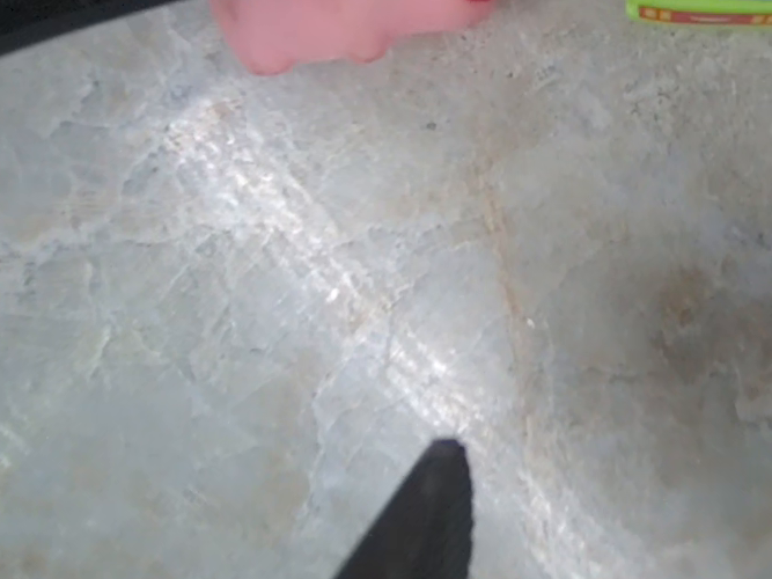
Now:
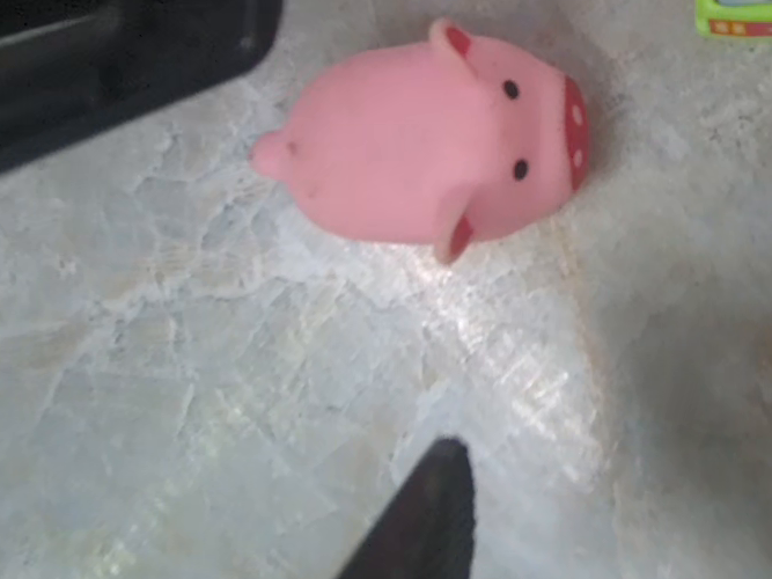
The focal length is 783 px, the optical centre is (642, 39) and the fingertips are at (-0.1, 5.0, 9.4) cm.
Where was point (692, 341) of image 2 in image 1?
[605, 291]
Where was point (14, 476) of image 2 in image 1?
out of view
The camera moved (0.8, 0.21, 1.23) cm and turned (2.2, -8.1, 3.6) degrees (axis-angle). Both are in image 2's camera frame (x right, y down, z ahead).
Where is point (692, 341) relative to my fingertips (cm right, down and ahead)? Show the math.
Match in image 1: (605, 291)
Lens distortion: small
Corrected for the turn = (605, 291) rotated by (-2.2, 8.1, -3.6) degrees = (733, 324)
Parallax in x = 733 - 692 = 41 px
Pixels from centre = 733 - 642 = 91 px
Depth = (focal length * move right - pixels from centre * move ahead) / parallax = (783 * 0.8 - 91 * 1.23) / 41 = (626.4 - 111.93) / 41 = 514.47 / 41 = 12.5 cm
Right of the camera ~ 0.8 cm
Down from the camera ~ 4.5 cm
From the fingertips = (right, down, depth) - fingertips = (0.8, 4.5, 12.5) - (-0.1, 5.0, 9.4) = (0.9, -0.5, 3.1) cm
Would closing now pinch that exact spot? no
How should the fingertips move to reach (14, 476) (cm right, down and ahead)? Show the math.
Match in image 1: out of view, so can't triangulate
Depth ~ 15.0 cm
Right of the camera ~ -12.0 cm
Down from the camera ~ 7.9 cm
From the fingertips = (right, down, depth) - fingertips = (-12.0, 7.9, 15.0) - (-0.1, 5.0, 9.4) = (-11.9, 2.9, 5.6) cm
Would closing now pinch that exact spot? no
